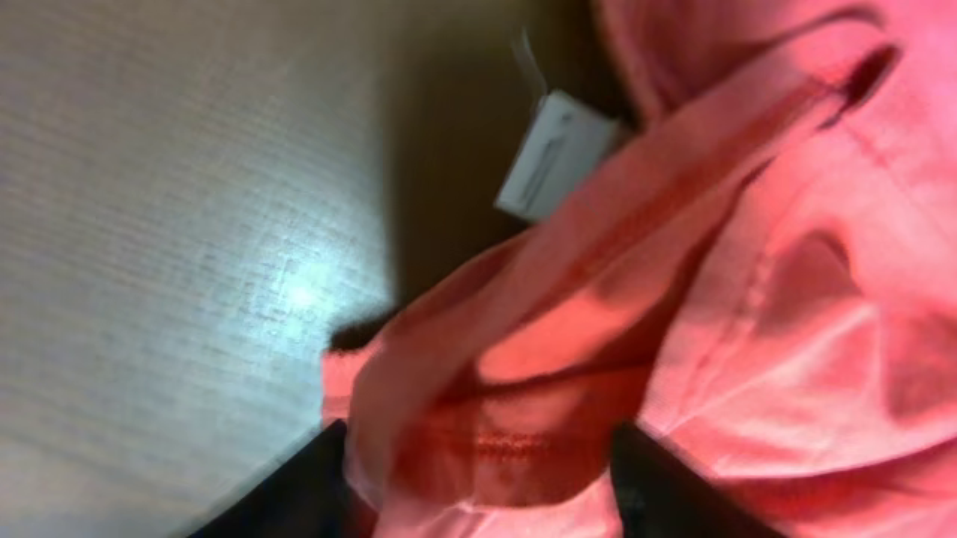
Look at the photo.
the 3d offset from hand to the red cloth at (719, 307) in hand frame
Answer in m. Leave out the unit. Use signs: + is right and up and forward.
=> [0.058, 0.014, 0.029]
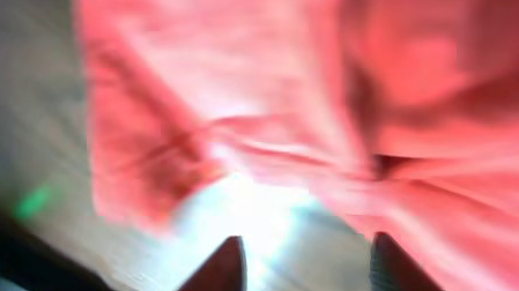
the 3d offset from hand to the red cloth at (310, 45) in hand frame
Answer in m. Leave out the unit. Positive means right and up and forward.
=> [0.002, 0.036, 0.087]
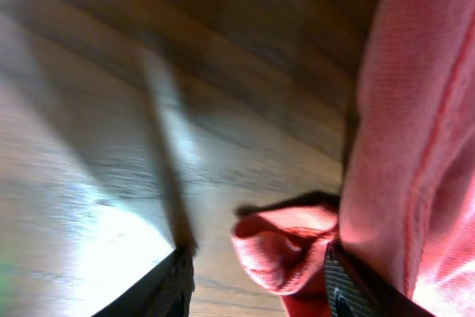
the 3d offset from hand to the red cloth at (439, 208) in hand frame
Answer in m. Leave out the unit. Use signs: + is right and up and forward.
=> [0.056, 0.020, 0.001]
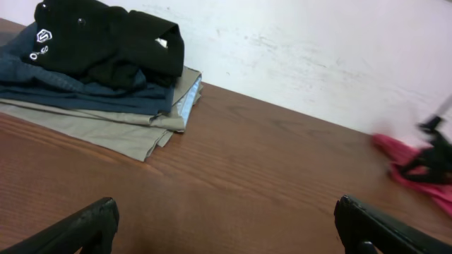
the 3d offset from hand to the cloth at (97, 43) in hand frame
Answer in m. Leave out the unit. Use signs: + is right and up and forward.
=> [-0.201, 0.034, 0.301]
